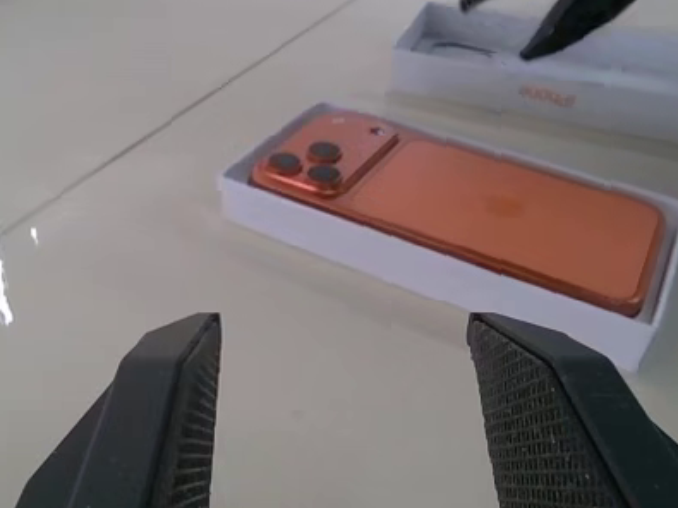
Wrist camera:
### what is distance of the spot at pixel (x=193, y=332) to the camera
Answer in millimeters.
87

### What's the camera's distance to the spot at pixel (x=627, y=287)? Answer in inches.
9.4

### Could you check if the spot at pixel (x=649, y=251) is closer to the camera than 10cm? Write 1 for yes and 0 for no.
0

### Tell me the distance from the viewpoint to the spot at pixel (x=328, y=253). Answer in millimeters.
275

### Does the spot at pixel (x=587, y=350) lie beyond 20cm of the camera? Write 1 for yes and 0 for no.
0

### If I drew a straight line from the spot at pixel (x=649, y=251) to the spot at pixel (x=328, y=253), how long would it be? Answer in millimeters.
119

